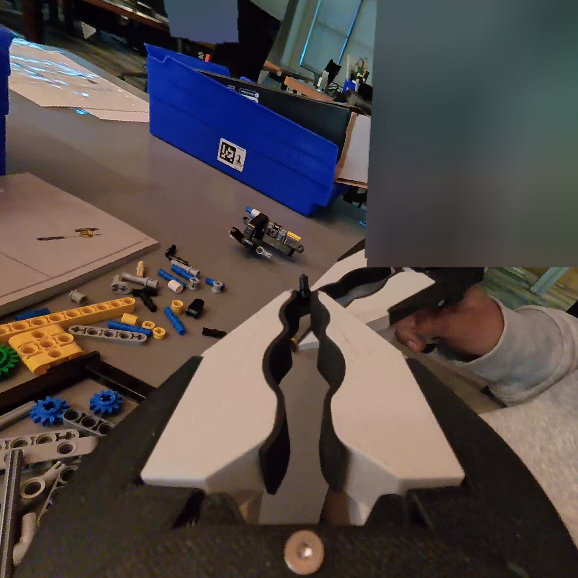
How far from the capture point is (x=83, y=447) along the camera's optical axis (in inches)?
5.54

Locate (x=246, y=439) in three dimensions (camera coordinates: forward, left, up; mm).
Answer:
(69, 9, -33)

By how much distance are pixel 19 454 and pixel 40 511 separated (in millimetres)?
23

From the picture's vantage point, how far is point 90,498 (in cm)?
5.9

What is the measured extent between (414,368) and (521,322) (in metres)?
0.268

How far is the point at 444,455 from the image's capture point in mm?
63

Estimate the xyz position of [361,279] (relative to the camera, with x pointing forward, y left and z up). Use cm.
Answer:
(26.5, -6.0, 0.6)

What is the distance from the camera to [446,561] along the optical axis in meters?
0.043

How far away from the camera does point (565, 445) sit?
18.9cm

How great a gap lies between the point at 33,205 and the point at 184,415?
277 millimetres

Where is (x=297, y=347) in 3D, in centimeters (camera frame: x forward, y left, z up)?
(24.8, -0.8, -4.5)

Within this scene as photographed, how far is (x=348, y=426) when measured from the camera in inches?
2.79

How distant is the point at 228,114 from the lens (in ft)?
1.533

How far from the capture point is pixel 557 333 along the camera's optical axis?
28.7 cm

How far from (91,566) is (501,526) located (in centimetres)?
6.7

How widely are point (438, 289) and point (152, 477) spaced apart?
0.661 feet

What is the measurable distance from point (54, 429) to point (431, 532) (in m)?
0.165

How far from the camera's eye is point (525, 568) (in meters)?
0.045
